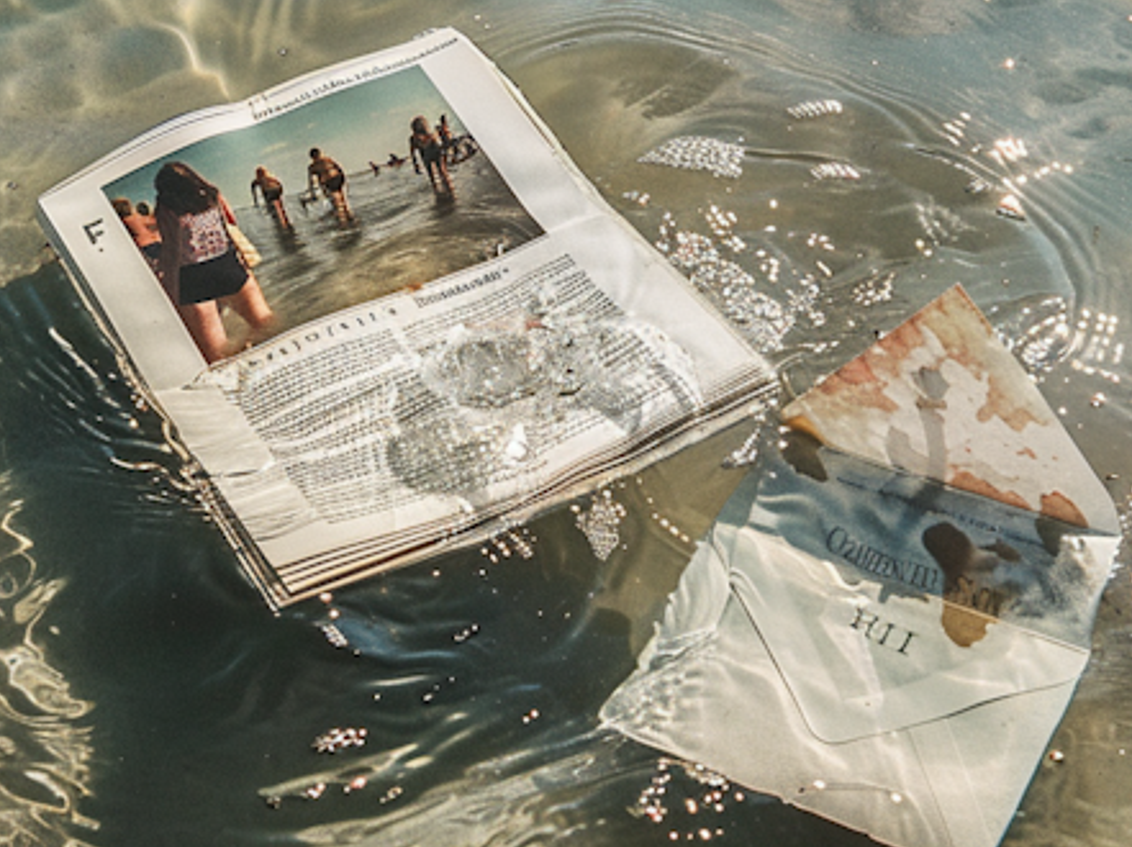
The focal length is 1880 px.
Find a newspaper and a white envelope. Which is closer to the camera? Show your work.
Newspaper: pixel (388, 311), depth ≈ 82.8 cm
White envelope: pixel (889, 596), depth ≈ 74.4 cm
Depths: 74.4 < 82.8
Answer: white envelope
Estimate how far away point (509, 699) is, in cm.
73.1
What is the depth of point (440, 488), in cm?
76.7
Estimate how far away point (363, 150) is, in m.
0.877
